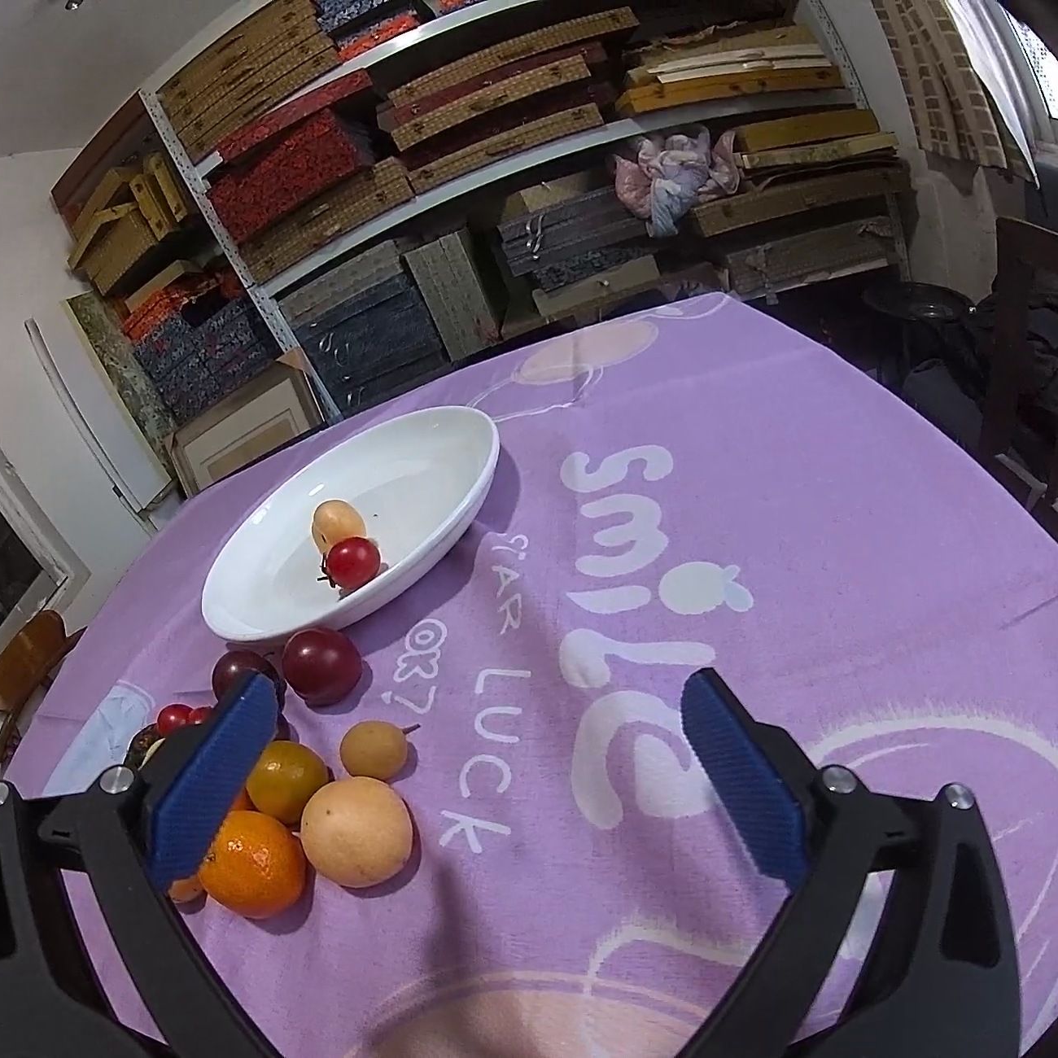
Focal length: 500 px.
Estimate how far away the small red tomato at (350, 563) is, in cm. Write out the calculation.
Real span ≈ 3.5 cm
Edge pixels: (326, 575), (377, 550)
Span in the image = √((377 − 326)² + (575 − 550)²) = 57 px
Depth = focal length × real span ÷ span in the image = 500 × 3.5 ÷ 57 = 30.7 cm
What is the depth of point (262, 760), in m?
0.190
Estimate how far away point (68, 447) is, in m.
1.197
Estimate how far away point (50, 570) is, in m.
1.142
